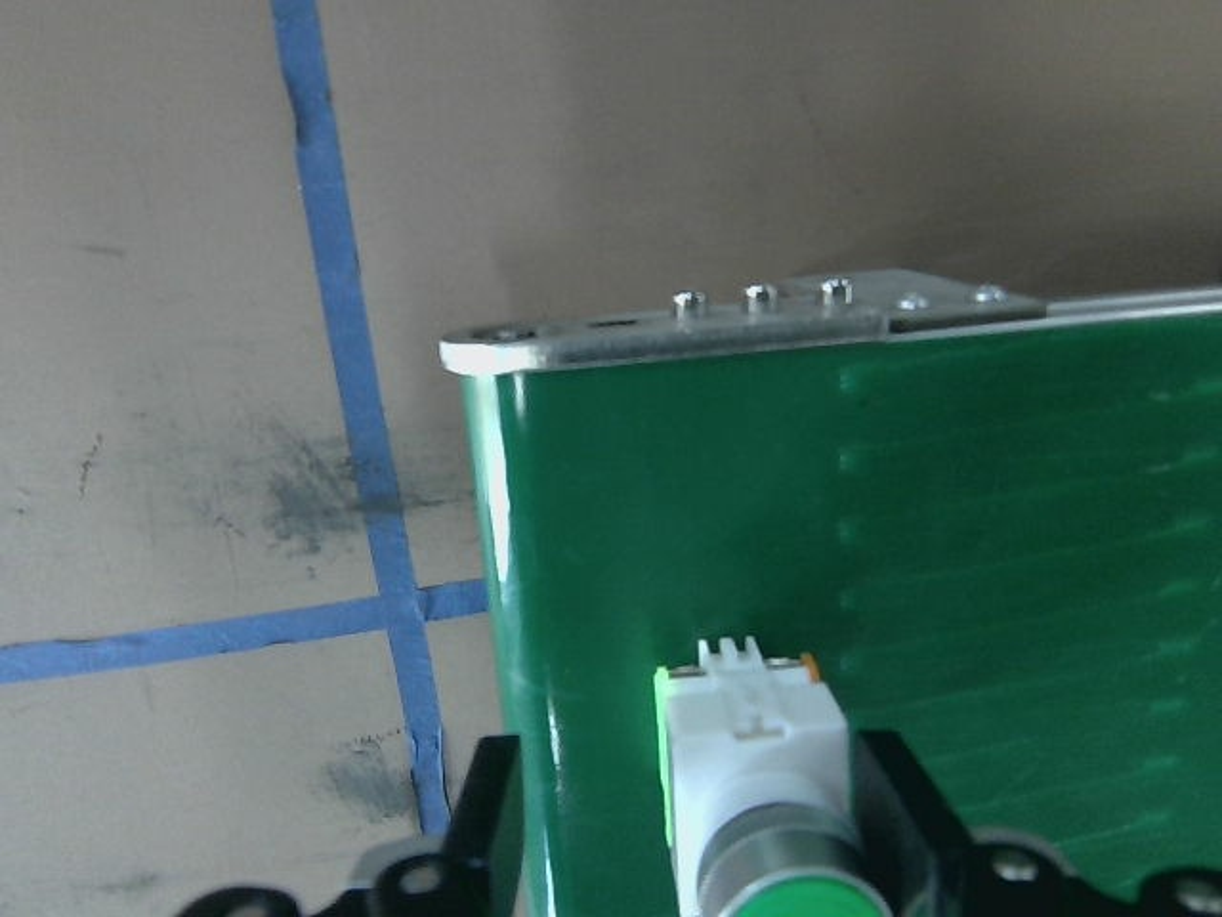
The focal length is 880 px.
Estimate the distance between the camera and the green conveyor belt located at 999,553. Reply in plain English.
The camera is separated from the green conveyor belt located at 999,553 by 18.2 centimeters.
